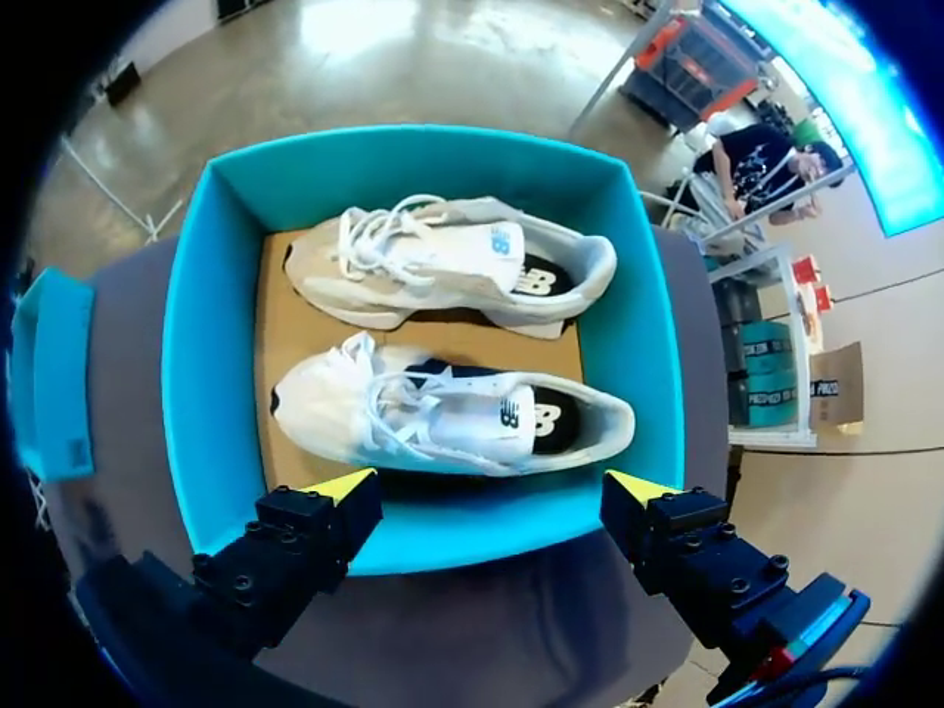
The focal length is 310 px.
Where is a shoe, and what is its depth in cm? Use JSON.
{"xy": [365, 404], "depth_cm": 19.6}
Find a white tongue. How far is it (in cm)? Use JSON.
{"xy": [490, 427], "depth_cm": 19.1}
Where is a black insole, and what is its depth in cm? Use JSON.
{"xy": [542, 279], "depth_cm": 28.9}
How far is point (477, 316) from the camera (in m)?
0.315
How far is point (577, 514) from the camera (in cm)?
20.0
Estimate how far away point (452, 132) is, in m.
0.186
